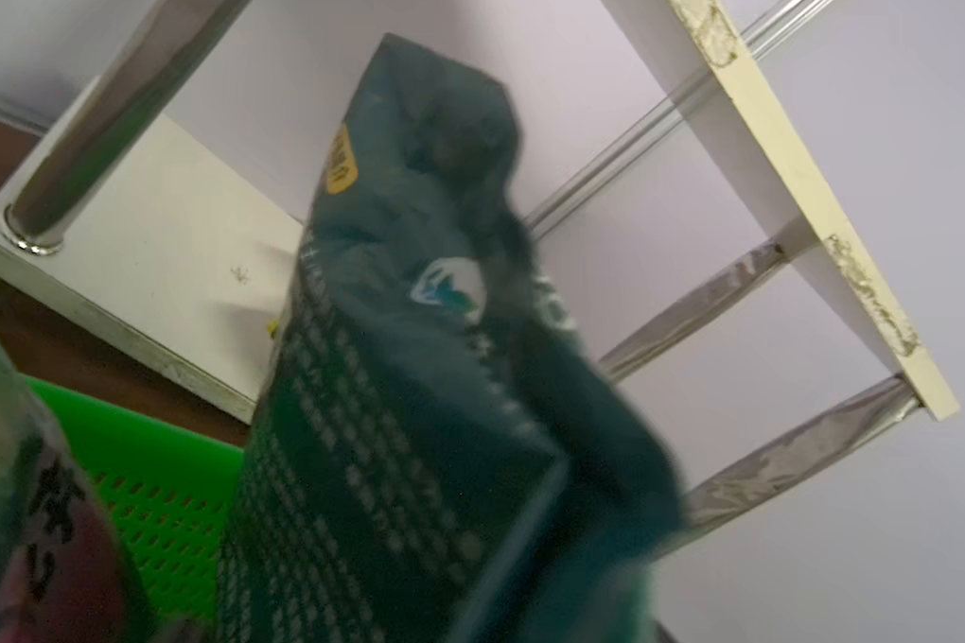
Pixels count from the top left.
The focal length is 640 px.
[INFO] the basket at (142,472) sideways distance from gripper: left 3.9 inches
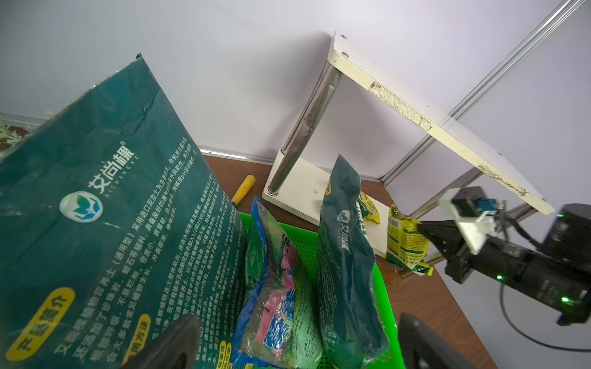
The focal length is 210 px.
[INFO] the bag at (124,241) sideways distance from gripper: left 4.3 inches
